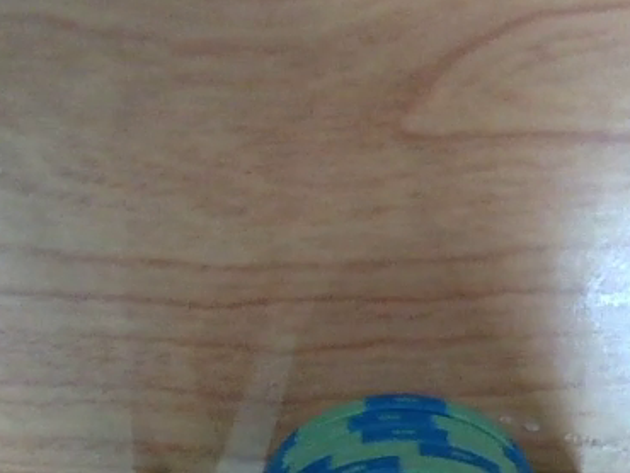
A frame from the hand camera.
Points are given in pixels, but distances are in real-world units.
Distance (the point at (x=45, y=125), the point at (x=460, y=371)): 2 inches
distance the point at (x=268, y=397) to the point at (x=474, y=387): 1 inch
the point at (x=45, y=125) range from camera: 3 inches
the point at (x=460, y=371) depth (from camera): 3 inches
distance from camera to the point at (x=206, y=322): 3 inches
